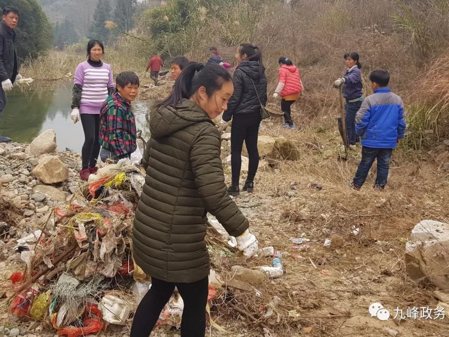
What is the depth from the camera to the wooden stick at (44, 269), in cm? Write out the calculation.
Edges: (15, 292), (77, 246)
True size across the line of sight ≈ 47.0 cm
Size in the image = √((77 - 15)² + (292 - 246)²) = 77 px
Focal length ≈ 430 px
Distance from the camera = focal length × true size / size in the image = 430 × 47.0 / 77 = 262.5 cm
